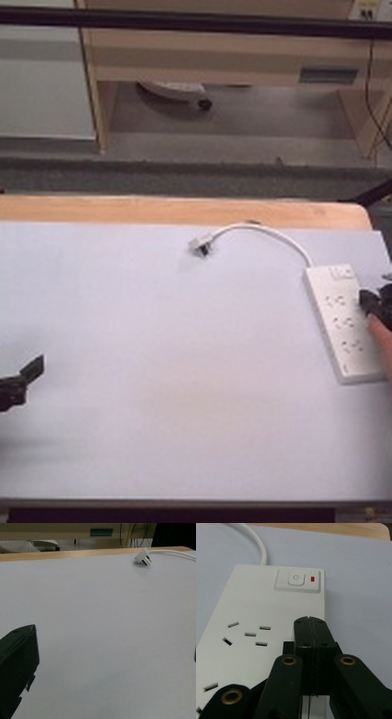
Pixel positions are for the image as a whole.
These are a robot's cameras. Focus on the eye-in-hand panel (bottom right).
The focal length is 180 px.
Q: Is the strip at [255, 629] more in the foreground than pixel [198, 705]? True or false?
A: False.
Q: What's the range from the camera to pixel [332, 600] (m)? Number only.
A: 0.170
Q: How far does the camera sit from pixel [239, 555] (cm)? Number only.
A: 21.5
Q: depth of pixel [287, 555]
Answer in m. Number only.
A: 0.212
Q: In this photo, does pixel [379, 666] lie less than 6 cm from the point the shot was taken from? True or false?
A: False.
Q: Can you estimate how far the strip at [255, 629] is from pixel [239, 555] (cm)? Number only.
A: 13.1
